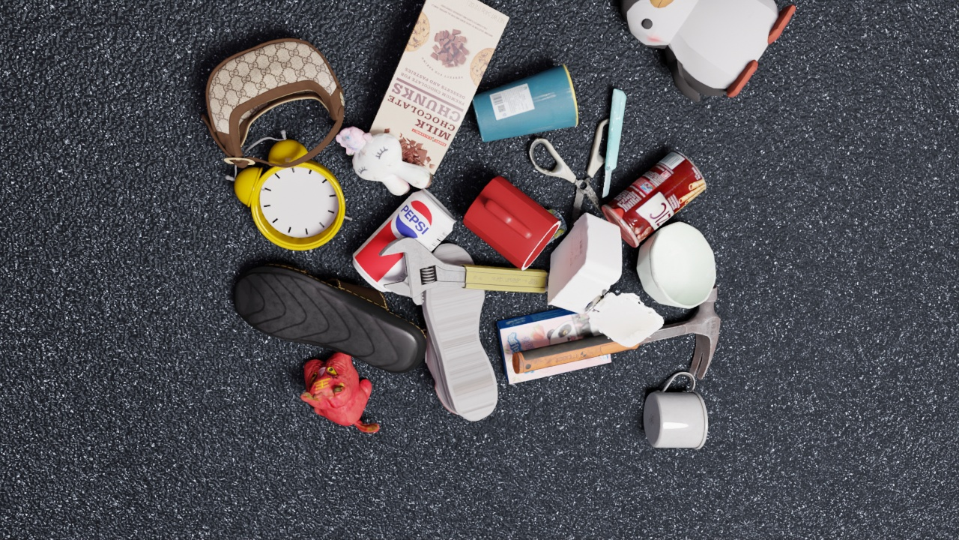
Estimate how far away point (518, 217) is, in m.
0.82
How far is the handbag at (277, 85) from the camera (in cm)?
81.3
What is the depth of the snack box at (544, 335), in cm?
98.3
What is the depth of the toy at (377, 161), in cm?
84.3
